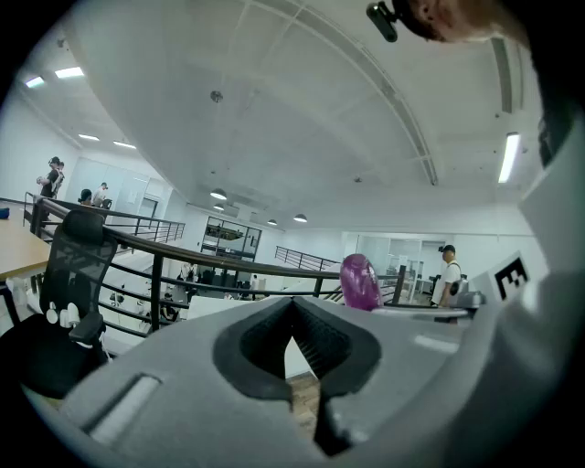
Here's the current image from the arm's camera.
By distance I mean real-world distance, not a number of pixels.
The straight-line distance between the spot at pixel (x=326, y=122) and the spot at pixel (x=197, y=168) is 428 cm.
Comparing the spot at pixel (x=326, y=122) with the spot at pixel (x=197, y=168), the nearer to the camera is the spot at pixel (x=326, y=122).
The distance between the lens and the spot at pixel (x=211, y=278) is 723 cm.
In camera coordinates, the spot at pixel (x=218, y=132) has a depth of 262 cm.
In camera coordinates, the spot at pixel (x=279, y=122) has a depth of 245 cm.
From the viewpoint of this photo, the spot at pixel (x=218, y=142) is 294 cm away.
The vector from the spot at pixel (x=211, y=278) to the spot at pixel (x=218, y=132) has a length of 749 cm.
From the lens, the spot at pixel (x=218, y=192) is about 380 cm away.
